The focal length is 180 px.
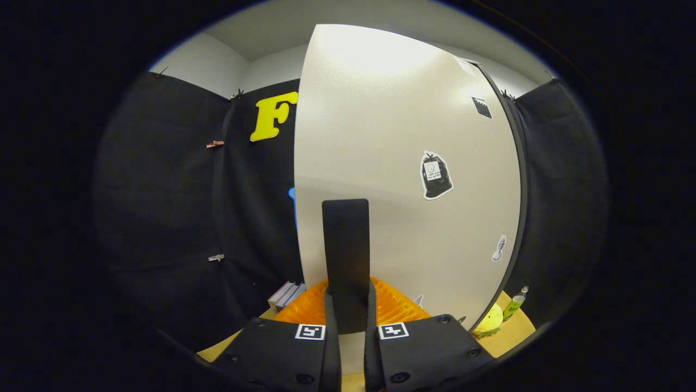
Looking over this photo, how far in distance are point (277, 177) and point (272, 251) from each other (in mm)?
390

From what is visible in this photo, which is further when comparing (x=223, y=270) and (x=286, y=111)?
(x=286, y=111)

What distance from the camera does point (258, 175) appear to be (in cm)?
74.6

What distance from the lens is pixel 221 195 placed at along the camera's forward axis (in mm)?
694

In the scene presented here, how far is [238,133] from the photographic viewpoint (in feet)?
2.45

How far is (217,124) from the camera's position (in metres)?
0.68

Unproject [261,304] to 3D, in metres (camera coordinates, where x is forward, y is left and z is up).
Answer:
(0.684, 0.476, -0.596)

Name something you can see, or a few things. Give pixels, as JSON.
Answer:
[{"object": "black vertical handle", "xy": [345, 245]}, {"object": "green bottle", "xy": [514, 305]}, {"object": "yellow soft toy", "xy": [492, 322]}, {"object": "white shoe cabinet door", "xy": [391, 136]}]

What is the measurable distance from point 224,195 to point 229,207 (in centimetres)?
7.5

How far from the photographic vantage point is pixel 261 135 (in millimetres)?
753

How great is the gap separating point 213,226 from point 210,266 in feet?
0.72

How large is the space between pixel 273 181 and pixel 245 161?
21.8cm

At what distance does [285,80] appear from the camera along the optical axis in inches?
30.03

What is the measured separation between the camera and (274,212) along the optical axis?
73.7cm

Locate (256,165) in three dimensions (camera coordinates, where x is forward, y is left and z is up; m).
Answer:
(0.747, 0.466, 0.205)

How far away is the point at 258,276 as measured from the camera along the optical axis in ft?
2.35
